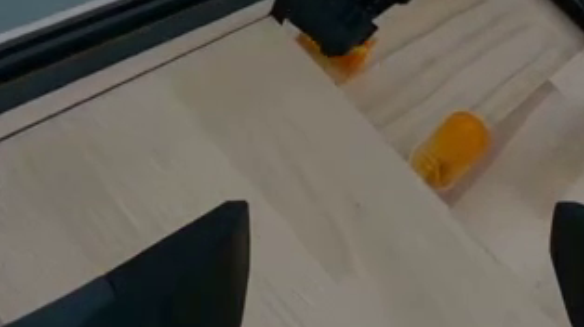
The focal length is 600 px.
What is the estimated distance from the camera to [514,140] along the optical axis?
1.864ft

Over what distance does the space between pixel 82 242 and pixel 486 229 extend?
1.163 ft

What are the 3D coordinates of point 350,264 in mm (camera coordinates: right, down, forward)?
(28, 48, 289)

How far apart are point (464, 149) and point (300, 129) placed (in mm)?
194

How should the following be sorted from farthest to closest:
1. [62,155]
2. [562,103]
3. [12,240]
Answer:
[562,103], [62,155], [12,240]

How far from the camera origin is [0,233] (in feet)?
0.829

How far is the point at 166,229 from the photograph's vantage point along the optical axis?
0.895ft

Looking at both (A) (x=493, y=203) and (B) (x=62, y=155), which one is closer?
(B) (x=62, y=155)

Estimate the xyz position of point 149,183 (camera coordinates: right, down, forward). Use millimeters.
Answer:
(-63, 8, 281)

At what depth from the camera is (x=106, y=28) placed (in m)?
0.475

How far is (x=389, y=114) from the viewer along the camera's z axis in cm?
53.8

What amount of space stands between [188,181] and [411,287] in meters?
0.118

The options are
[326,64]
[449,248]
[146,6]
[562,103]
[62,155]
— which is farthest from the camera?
[562,103]

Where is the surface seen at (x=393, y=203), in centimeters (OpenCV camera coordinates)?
(5.3, 2.1, 31.3)

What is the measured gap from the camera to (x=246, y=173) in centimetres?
29.7

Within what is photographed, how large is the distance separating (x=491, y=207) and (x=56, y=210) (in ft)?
1.233

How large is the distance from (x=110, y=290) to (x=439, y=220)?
26.3 centimetres

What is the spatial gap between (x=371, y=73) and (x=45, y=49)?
273 mm

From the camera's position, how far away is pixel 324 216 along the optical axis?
29.8 centimetres

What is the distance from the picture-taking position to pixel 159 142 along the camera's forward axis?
29.2cm

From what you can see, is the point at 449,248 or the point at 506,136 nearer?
the point at 449,248

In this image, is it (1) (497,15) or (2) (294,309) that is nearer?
(2) (294,309)

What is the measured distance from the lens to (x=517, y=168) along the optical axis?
1.810 feet
